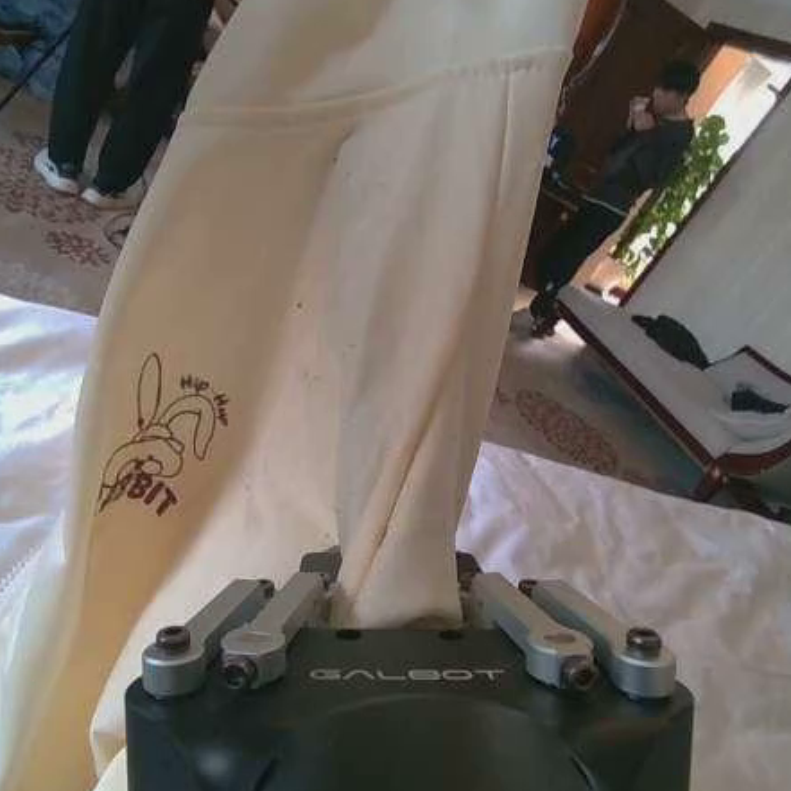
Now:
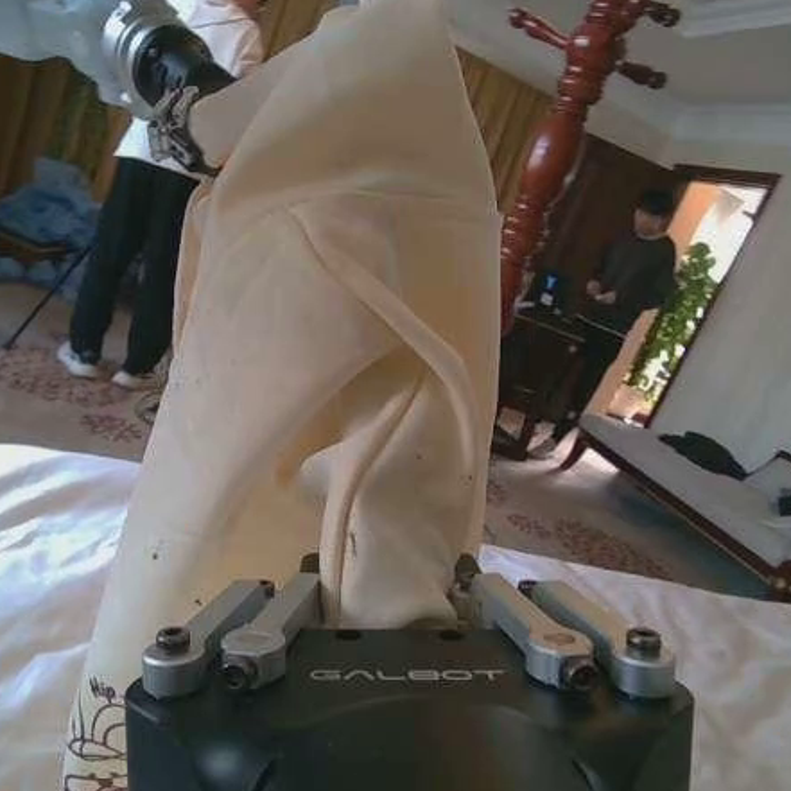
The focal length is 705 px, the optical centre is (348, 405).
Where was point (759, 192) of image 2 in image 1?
[790, 67]
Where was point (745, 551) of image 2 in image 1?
[690, 439]
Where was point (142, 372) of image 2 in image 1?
[113, 191]
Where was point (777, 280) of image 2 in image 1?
[785, 169]
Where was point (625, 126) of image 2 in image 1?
out of view
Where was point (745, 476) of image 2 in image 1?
[706, 365]
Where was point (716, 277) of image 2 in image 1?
[725, 155]
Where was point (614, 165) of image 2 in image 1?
[645, 14]
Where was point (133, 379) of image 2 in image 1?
[103, 198]
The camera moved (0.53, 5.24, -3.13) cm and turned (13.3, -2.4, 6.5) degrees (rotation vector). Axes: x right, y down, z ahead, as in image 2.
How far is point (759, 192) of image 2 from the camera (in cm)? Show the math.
Match in image 1: (790, 67)
Lens distortion: small
Corrected for the turn = (790, 67) rotated by (-13.3, 2.4, -6.5) degrees = (762, 200)
Shift in y = 200 - 192 = 8 px, too small to triangulate
Estimated depth: about 434.8 cm
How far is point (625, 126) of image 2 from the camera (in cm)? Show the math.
Match in image 1: out of view, so can't triangulate
Estimated depth: about 491.9 cm
